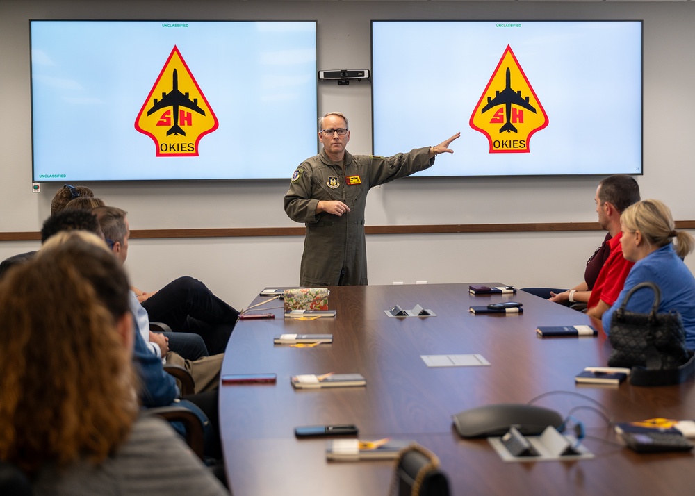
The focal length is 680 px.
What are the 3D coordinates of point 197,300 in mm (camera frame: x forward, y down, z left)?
(3932, 305, 871)

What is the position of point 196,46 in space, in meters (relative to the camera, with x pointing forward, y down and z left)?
(5.51, -1.65, 1.23)

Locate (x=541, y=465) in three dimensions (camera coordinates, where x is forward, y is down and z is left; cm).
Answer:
(133, 43, -38)

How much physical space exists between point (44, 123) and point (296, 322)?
3.60 metres

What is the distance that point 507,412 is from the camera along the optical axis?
1485 mm

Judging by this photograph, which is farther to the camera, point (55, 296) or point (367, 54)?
point (367, 54)

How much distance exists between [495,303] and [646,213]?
34.1 inches

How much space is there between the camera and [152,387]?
2.02 metres

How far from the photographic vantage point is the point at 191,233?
18.5 ft

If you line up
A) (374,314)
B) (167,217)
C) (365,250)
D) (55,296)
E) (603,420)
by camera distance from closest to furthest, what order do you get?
(55,296)
(603,420)
(374,314)
(365,250)
(167,217)

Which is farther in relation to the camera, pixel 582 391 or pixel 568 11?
pixel 568 11

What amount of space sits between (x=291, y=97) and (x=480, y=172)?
1.71m

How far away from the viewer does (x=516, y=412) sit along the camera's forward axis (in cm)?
148

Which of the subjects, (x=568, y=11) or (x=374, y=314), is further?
(x=568, y=11)

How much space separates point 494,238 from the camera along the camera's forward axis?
230 inches

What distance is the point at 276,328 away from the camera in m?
2.82

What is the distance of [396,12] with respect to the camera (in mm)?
5664

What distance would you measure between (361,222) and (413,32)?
190 cm

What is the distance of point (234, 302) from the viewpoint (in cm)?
575

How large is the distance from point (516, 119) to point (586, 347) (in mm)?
3714

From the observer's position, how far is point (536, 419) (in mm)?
1474

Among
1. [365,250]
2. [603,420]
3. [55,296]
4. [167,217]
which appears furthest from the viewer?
[167,217]

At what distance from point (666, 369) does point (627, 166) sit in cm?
430
